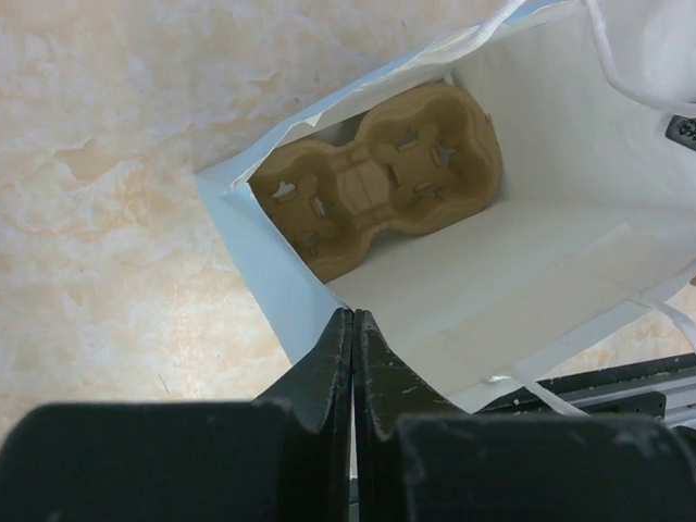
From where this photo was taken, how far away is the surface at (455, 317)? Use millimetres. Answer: 222 mm.
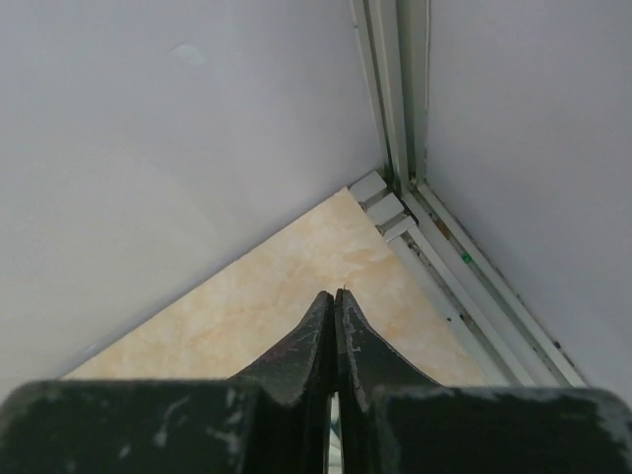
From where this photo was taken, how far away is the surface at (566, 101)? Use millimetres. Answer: 171 mm.
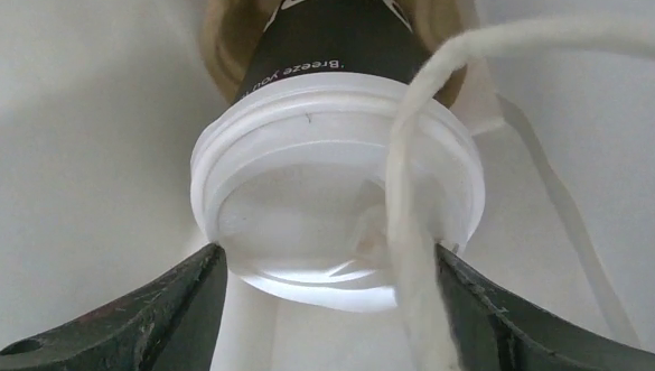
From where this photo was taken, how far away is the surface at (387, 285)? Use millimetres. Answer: 145 mm.
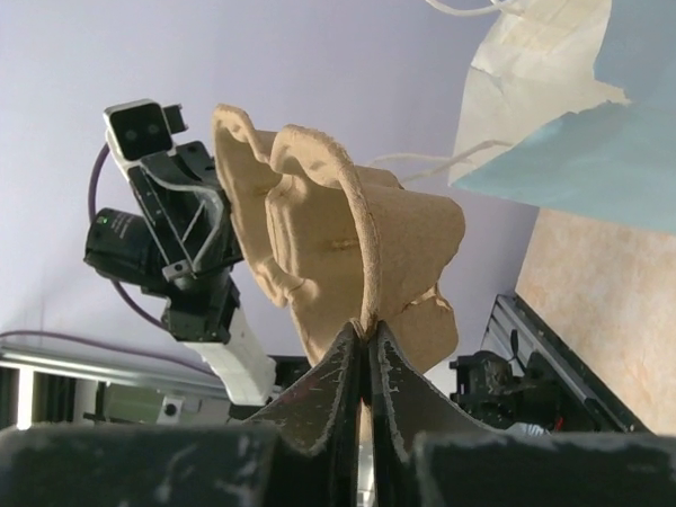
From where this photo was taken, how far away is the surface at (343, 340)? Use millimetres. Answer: 122 mm.
